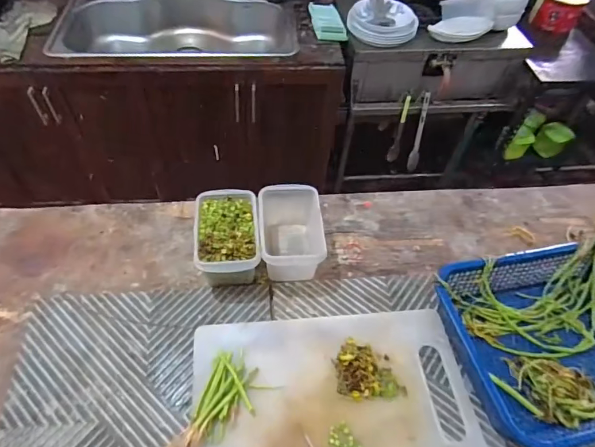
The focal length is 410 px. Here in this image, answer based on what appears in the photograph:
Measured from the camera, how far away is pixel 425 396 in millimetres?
630

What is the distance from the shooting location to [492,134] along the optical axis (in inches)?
61.74

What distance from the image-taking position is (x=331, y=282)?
73.5 centimetres

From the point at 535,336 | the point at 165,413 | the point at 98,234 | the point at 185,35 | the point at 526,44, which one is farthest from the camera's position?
the point at 185,35

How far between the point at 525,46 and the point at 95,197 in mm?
1659

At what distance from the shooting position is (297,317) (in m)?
0.69

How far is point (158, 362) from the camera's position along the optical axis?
0.63m

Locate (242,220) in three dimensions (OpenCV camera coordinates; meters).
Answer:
(-0.096, -0.006, 0.694)

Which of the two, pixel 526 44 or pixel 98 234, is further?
pixel 526 44

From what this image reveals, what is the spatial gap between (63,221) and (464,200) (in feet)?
2.62

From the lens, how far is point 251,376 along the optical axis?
62.2 centimetres

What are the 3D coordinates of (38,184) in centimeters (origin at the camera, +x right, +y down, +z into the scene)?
(-101.3, -15.3, 153.6)

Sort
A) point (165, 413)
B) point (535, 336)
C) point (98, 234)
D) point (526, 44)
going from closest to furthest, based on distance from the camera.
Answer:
point (165, 413) < point (535, 336) < point (98, 234) < point (526, 44)

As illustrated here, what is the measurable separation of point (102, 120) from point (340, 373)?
4.236 ft

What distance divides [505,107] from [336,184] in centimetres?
67.3

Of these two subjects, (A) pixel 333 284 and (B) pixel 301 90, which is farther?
(B) pixel 301 90

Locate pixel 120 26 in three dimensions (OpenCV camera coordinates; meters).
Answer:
(-0.696, -0.771, 1.534)

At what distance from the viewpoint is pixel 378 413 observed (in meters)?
0.61

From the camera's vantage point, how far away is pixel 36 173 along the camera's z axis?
1504mm

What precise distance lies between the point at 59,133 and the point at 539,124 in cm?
176.6

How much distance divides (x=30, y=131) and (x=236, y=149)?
736mm

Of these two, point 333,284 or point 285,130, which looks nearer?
point 333,284

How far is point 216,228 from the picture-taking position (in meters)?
0.68
